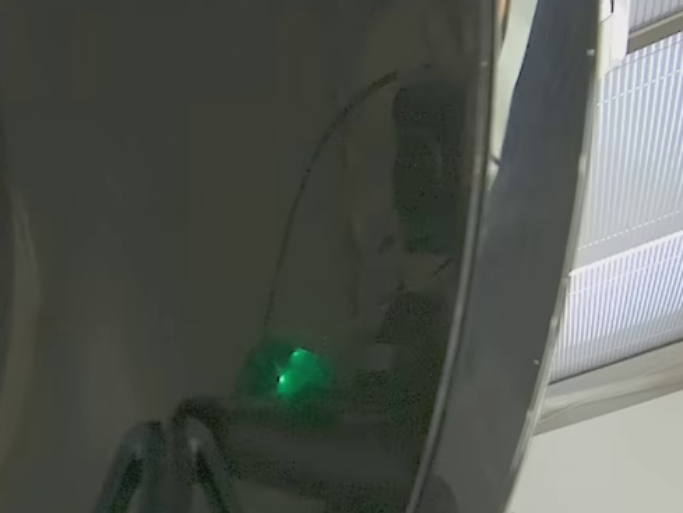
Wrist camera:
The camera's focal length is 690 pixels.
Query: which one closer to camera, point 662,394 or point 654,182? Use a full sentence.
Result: Comparing point 662,394 with point 654,182, the nearer to the camera is point 654,182.
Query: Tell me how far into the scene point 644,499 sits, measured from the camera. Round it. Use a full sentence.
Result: From the viewpoint of this photo, point 644,499 is 2.1 metres away.
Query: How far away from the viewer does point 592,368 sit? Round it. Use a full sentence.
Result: In this image, the depth of point 592,368 is roughly 2.4 metres.
